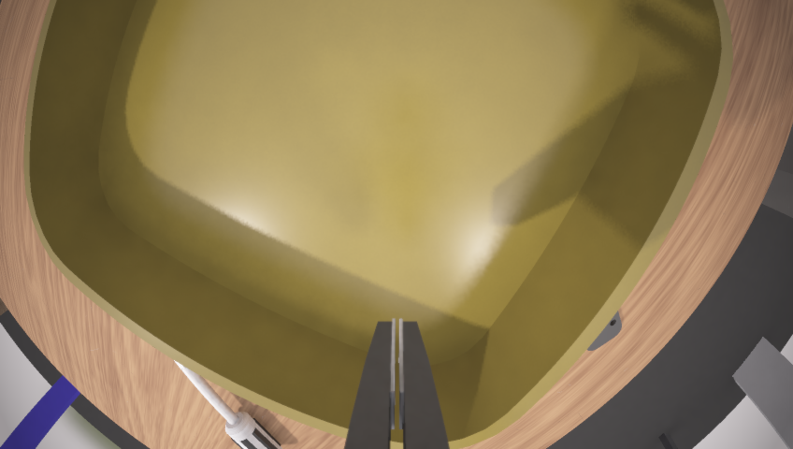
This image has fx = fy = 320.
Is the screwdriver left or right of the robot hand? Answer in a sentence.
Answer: Pretty sure it's left.
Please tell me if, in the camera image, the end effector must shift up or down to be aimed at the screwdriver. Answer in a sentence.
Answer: It has to go down to point at the screwdriver.
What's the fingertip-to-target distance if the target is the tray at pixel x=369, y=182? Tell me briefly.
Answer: My estimate: 5.6 cm.
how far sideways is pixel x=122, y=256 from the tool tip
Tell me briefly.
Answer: 12.6 cm to the left to line up with pixel x=122, y=256.
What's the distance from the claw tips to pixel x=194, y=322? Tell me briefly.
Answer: Close to 8.4 cm.
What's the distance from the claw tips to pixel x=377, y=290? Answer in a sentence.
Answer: Distance is 4.6 cm.
